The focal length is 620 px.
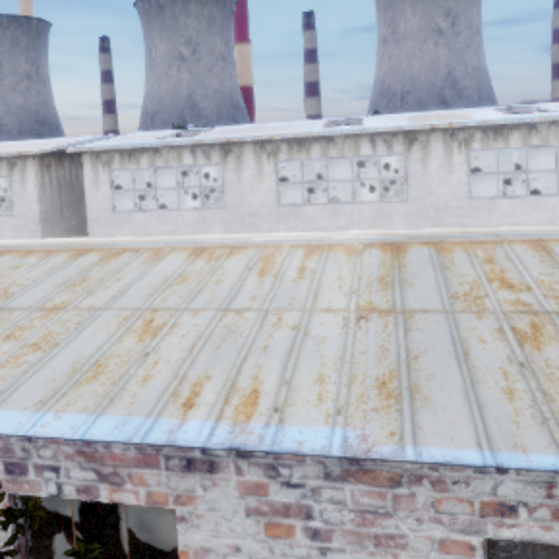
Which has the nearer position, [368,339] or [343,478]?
[343,478]

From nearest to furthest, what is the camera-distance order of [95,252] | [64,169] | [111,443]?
[111,443] < [95,252] < [64,169]

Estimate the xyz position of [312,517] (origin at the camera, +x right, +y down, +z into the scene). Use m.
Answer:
(0.25, 1.99, 5.59)

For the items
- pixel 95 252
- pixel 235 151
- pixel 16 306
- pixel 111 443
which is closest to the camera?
pixel 111 443

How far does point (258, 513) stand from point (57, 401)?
2.23m

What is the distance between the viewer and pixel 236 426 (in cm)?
560

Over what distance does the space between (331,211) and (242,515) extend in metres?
22.3

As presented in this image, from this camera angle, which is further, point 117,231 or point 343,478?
point 117,231

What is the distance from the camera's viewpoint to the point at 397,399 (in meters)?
5.92

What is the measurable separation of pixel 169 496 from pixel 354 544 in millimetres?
1660

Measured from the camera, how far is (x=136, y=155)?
28.1 m

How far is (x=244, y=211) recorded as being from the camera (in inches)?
1098

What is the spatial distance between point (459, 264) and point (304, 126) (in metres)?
21.5

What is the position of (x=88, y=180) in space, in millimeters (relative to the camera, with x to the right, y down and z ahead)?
(-9308, -4810, 28791)

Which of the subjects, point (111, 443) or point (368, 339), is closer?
point (111, 443)

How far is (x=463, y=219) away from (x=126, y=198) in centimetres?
1760

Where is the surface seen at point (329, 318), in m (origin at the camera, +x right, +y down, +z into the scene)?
(0.58, 0.44, 7.81)

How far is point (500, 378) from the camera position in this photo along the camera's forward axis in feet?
20.4

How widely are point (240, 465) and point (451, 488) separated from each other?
1.73 metres

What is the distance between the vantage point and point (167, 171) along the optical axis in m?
39.8

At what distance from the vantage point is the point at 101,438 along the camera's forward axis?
5511mm

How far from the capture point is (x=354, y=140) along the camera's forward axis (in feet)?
86.8

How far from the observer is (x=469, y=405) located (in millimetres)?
5774
